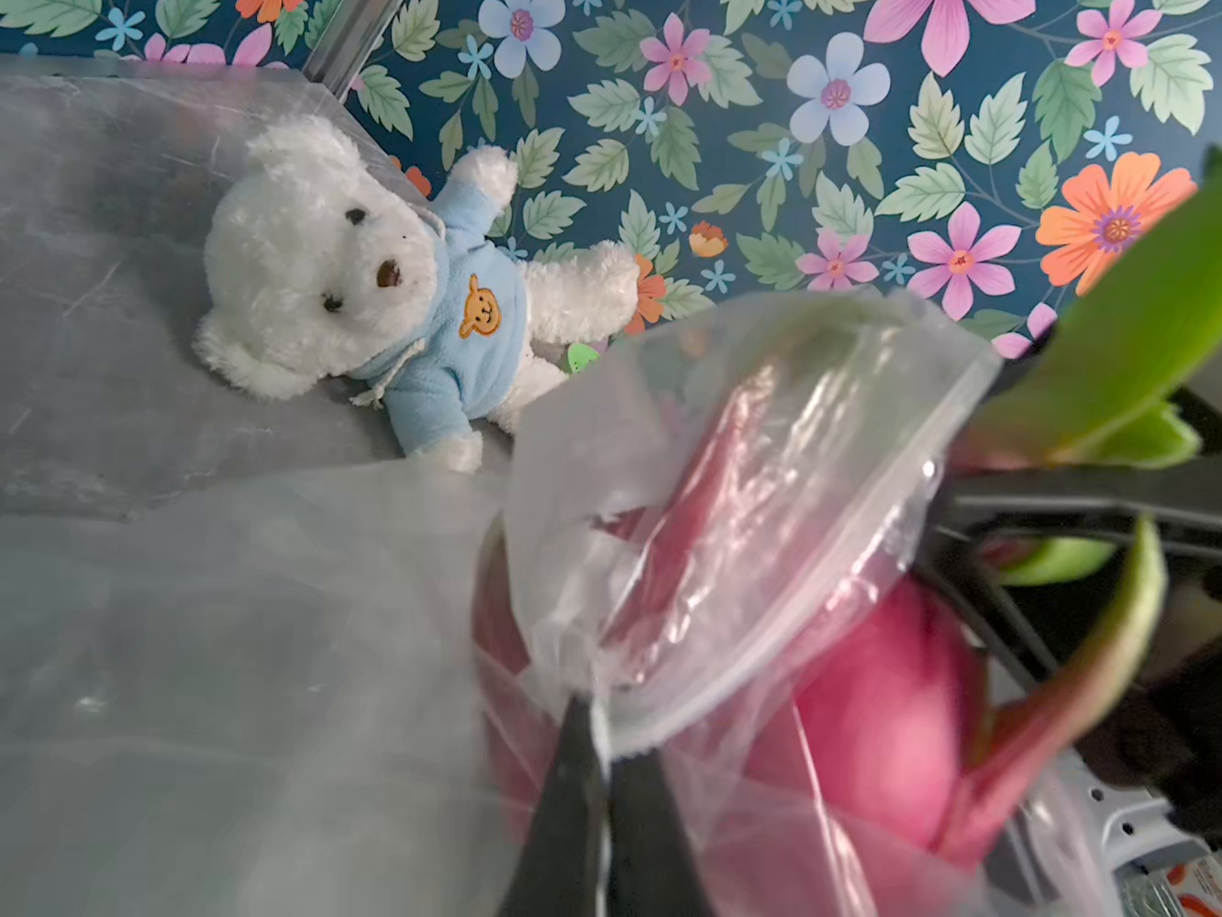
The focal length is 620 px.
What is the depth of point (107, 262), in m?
0.326
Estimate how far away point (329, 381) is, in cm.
38.8
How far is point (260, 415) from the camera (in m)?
0.340
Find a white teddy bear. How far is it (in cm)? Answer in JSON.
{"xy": [361, 284], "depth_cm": 32.8}
